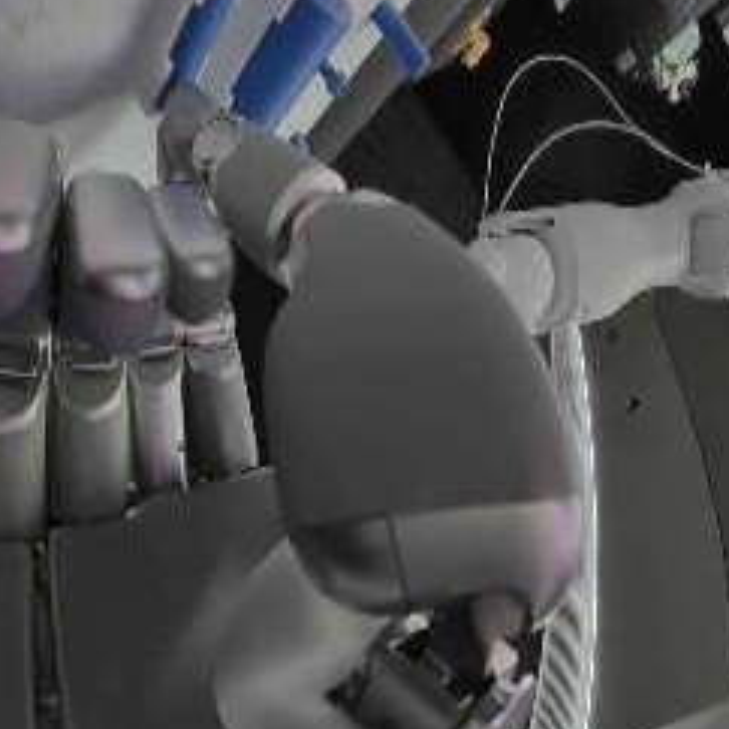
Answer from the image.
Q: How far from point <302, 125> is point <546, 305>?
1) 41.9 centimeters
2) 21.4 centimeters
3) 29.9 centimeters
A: 3
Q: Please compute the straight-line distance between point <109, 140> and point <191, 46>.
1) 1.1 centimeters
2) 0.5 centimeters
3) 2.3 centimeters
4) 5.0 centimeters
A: 4
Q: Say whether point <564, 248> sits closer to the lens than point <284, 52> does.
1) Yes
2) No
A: 2
